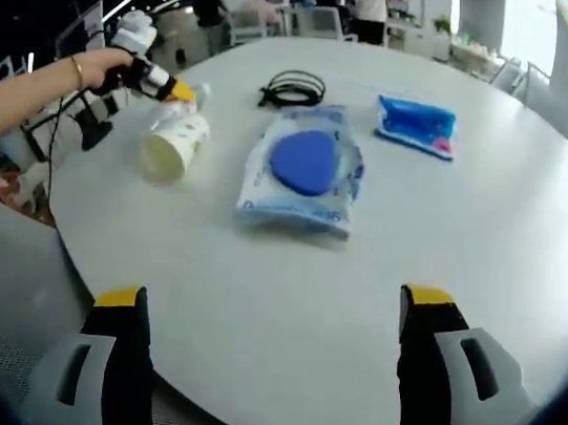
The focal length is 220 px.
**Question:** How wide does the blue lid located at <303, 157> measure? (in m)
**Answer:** 0.077 m

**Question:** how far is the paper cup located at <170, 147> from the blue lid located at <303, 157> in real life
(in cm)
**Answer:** 15.1 cm

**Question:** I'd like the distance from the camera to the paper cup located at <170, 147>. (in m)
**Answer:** 0.226 m

